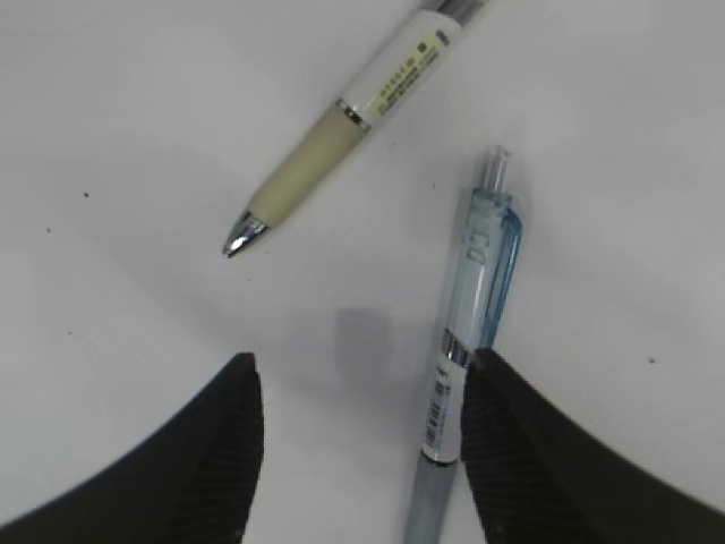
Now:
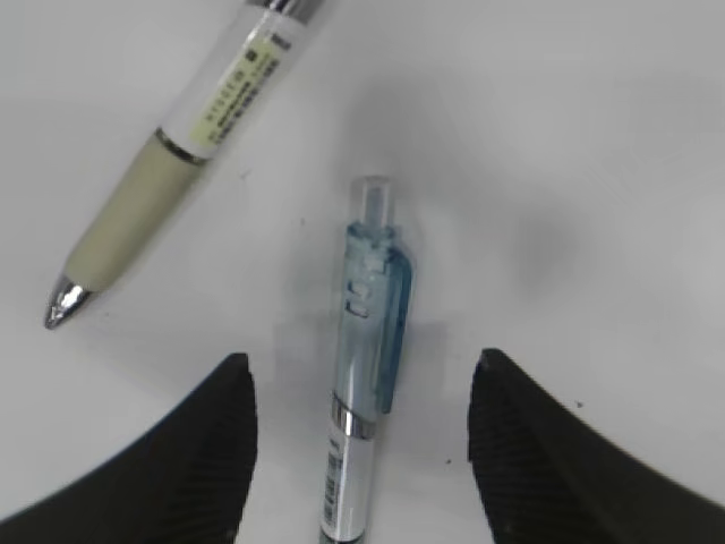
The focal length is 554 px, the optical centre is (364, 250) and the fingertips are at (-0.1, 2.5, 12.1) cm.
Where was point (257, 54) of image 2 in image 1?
[426, 47]
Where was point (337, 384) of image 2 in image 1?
[450, 321]
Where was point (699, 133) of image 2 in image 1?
out of view
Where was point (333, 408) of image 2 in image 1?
[444, 342]
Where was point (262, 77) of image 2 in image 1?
[425, 65]
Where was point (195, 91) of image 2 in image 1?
[370, 71]
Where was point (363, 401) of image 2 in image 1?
[471, 336]
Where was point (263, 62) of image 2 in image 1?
[429, 53]
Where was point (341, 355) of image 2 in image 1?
[456, 295]
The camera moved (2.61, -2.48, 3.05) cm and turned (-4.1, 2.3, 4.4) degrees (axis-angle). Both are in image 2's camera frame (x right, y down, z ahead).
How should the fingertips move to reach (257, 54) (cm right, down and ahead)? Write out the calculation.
In image 1: (426, 47)
Lens distortion: small
Without the rotation = (426, 47) rotated by (4.1, -2.3, -4.4) degrees = (387, -2)
Disparity in x = 387 - 257 = 130 px
Pixels from centre = 387 - 364 = 23 px
Depth = (focal length · move right - pixels from centre · move ahead) / disparity = (554 · 2.61 - 23 · 3.05) / 130 = (1445.94 - 70.15) / 130 = 1375.79 / 130 = 10.6 cm
Right of the camera = (x - centre x) · depth / focal length = (257 - 364) · 10.6 / 554 = -2.0 cm
Down from the camera = (y - centre y) · depth / focal length = (54 - 250) · 10.6 / 554 = -3.8 cm
Offset = (right, down, depth) - fingertips = (-2.0, -3.8, 10.6) - (-0.1, 2.5, 12.1) = (-1.9, -6.3, -1.5) cm
Would the fingertips close on that exact spot? no
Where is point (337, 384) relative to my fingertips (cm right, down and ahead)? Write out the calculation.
In image 1: (450, 321)
Lens distortion: small
Without the rotation = (450, 321) rotated by (4.1, -2.3, -4.4) degrees = (431, 275)
Disparity in y = 275 - 384 = -109 px
Pixels from centre = 275 - 250 = 25 px
Depth = (focal length · move down - pixels from centre · move ahead) / disparity = (554 · (-2.48) - 25 · 3.05) / (-109) = (-1373.92 - 76.25) / (-109) = -1450.17 / (-109) = 13.3 cm
Right of the camera = (x - centre x) · depth / focal length = (337 - 364) · 13.3 / 554 = -0.6 cm
Down from the camera = (y - centre y) · depth / focal length = (384 - 250) · 13.3 / 554 = 3.2 cm
Offset = (right, down, depth) - fingertips = (-0.6, 3.2, 13.3) - (-0.1, 2.5, 12.1) = (-0.5, 0.7, 1.2) cm
Would the fingertips close on that exact spot? maybe
